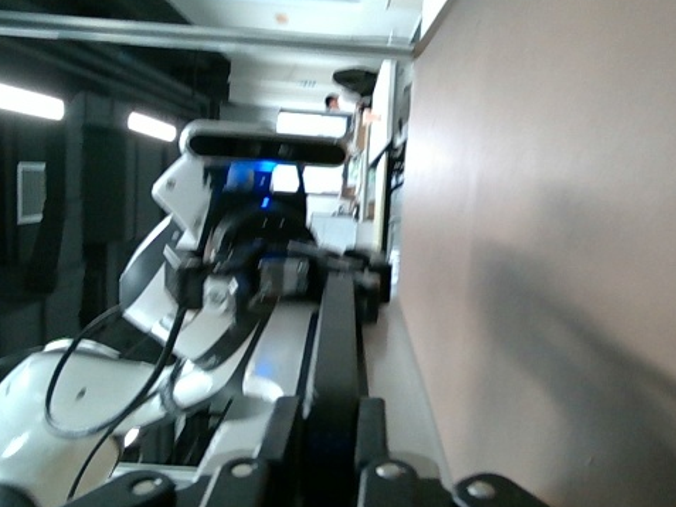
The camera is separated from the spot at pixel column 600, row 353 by 12 inches.
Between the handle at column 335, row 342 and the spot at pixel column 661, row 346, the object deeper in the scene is the spot at pixel column 661, row 346.
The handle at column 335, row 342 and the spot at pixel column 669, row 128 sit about 8 inches from each other.
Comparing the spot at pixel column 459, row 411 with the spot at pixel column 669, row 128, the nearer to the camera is the spot at pixel column 669, row 128.
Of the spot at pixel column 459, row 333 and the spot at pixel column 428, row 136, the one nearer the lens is the spot at pixel column 459, row 333.
